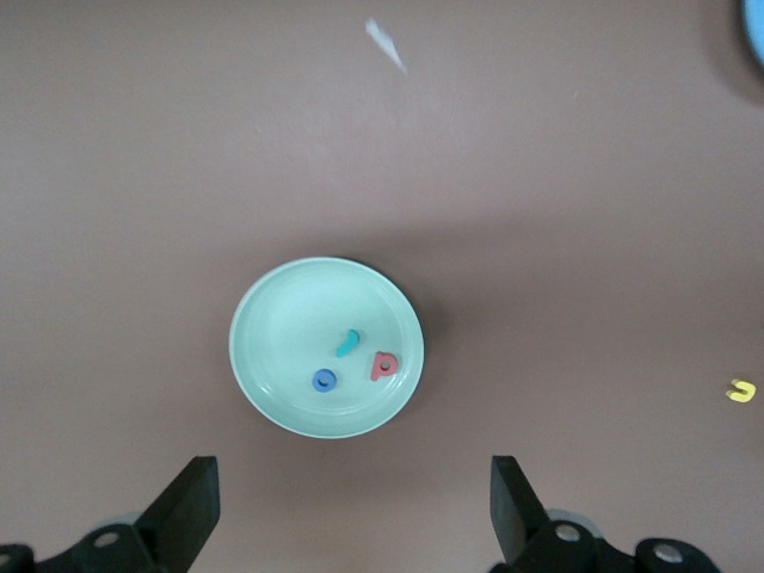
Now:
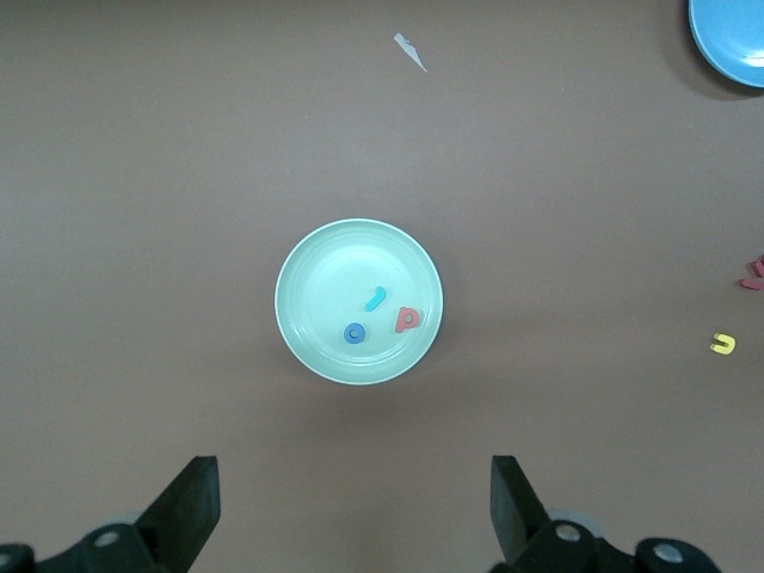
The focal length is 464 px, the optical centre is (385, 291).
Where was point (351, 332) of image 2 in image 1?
[320, 379]
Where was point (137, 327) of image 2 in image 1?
[79, 372]
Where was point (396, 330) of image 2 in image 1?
[372, 377]
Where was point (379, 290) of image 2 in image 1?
[351, 333]
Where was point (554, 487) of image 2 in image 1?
hidden
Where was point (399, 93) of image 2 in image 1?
[372, 100]
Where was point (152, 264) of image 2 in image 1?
[89, 303]
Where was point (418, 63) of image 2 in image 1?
[397, 64]
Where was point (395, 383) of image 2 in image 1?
[372, 434]
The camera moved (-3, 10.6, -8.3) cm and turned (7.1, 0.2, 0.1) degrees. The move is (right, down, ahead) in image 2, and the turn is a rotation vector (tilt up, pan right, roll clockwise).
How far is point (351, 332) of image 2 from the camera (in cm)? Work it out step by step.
Same point in image 1: (320, 379)
Lens distortion: small
With the camera's turn undone = (320, 379) rotated by (-7.1, -0.2, -0.1) degrees = (316, 441)
Parallax in y = 441 - 332 = 109 px
Pixels from centre = 441 - 291 = 150 px
Depth = (focal length * move down - pixels from centre * move ahead) / parallax = (464 * 10.6 - 150 * (-8.3)) / 109 = (4918.4 - (-1245)) / 109 = 6163.4 / 109 = 56.5 cm
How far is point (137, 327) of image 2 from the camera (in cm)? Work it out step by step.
Same point in image 1: (79, 372)
Lens distortion: small
With the camera's turn undone = (79, 372) rotated by (-7.1, -0.2, -0.1) degrees = (68, 434)
Parallax in y = 434 - 327 = 107 px
Pixels from centre = 434 - 291 = 143 px
Depth = (focal length * move down - pixels from centre * move ahead) / parallax = (464 * 10.6 - 143 * (-8.3)) / 107 = (4918.4 - (-1186.9)) / 107 = 6105.3 / 107 = 57.1 cm
